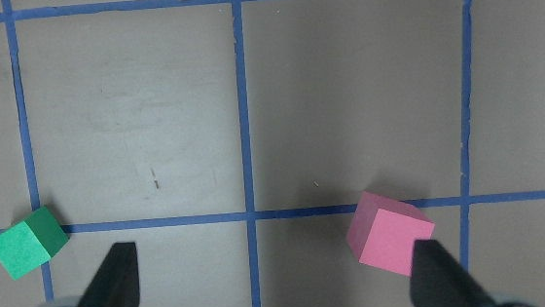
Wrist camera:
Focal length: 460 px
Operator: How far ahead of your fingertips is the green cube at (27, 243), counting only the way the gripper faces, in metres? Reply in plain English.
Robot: In the pointing direction, the distance still to close between the jaws and the green cube at (27, 243) is 0.275 metres.
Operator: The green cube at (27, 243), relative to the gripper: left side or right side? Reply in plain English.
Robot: Relative to the gripper, the green cube at (27, 243) is on the left.
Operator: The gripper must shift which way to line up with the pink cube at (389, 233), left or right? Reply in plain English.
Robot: To bring the tool in line with the pink cube at (389, 233), nudge it right.
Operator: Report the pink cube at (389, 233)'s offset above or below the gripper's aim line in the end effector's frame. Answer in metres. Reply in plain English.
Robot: The up/down move of the end effector in its own frame that lines it up with the pink cube at (389, 233) is 0.112 metres down.
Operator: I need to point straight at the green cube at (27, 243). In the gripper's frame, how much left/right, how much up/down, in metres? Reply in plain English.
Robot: To line the gripper up with the green cube at (27, 243) in its own frame, it should move 0.234 metres to the left and 0.127 metres down.
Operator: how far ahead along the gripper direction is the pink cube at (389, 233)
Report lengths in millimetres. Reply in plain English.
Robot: The fingertips would draw even with the pink cube at (389, 233) after a forward move of 273 millimetres.
